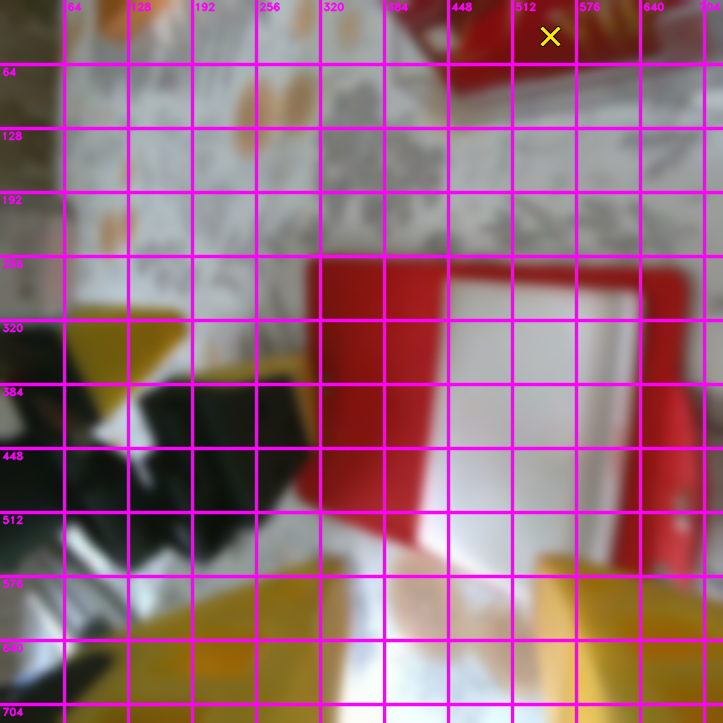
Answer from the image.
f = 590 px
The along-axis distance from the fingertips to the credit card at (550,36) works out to 11.4 cm.
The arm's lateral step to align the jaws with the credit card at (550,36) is 3.2 cm to the right.
